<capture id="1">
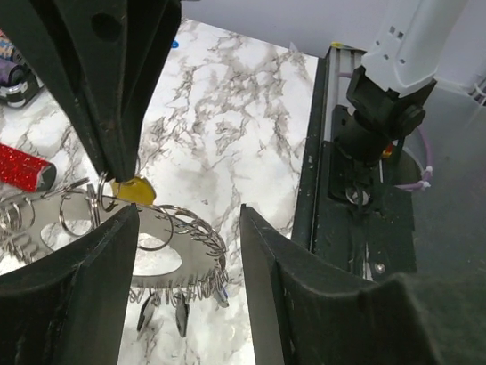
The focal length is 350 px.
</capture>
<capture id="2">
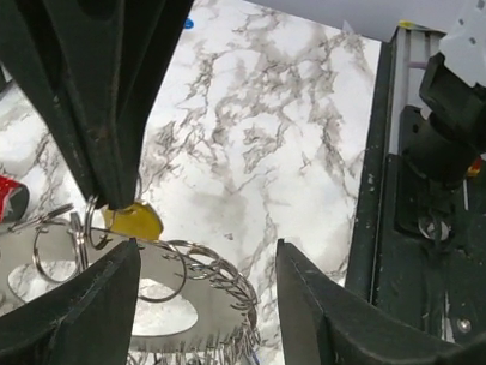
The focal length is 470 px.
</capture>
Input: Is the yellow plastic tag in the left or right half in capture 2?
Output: Left.
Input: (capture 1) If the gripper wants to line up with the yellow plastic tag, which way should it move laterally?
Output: Left.
